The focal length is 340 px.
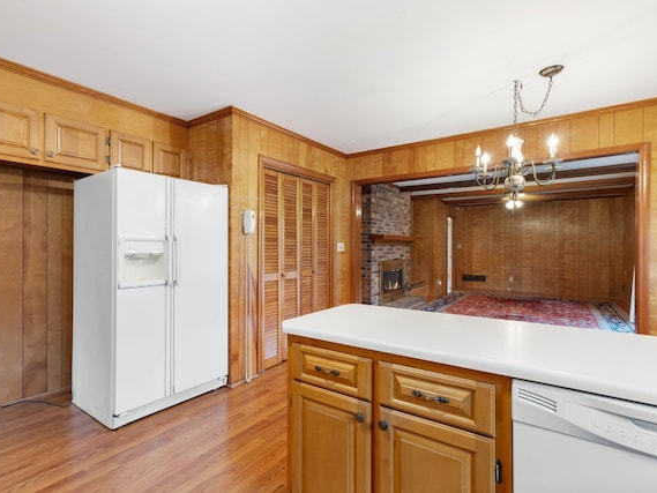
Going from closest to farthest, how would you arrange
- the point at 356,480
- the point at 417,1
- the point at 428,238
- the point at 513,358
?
the point at 513,358 → the point at 356,480 → the point at 417,1 → the point at 428,238

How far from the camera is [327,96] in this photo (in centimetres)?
280

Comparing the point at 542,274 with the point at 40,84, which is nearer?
the point at 40,84

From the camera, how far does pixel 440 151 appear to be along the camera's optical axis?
384 centimetres

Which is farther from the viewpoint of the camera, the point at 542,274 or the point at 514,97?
the point at 542,274

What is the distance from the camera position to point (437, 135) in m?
3.74

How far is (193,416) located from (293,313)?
150cm

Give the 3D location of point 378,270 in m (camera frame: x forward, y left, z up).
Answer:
(5.59, -0.80, -0.40)

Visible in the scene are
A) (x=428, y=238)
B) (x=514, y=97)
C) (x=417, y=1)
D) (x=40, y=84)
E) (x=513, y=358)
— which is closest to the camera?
(x=513, y=358)

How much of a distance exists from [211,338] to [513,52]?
9.84 ft

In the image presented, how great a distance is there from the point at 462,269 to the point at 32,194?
9072 mm

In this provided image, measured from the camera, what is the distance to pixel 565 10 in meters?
1.80

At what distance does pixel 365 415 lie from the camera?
4.38ft

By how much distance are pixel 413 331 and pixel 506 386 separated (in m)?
0.42

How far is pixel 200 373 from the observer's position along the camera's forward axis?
2.74 m

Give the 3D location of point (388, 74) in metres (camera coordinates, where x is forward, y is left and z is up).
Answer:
(2.45, -0.43, 1.23)

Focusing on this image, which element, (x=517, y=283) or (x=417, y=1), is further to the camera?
(x=517, y=283)

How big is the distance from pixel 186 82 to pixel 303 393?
7.59 feet

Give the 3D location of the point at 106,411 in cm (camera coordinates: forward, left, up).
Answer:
(228, 151, -112)

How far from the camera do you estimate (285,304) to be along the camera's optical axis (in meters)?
3.63

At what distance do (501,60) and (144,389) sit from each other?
3318mm

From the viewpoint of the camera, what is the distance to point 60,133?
242cm

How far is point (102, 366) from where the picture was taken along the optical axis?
232 cm
